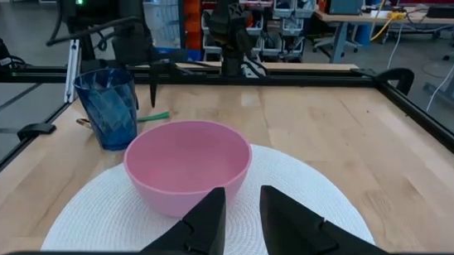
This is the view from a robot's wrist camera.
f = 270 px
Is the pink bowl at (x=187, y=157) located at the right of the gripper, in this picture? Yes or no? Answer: no
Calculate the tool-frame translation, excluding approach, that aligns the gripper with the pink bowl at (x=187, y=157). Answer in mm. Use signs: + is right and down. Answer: (-52, 92)
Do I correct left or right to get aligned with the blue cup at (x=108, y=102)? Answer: left
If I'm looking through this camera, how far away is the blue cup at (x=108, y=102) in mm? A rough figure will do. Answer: 400
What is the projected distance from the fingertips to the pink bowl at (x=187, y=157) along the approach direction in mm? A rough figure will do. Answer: 268
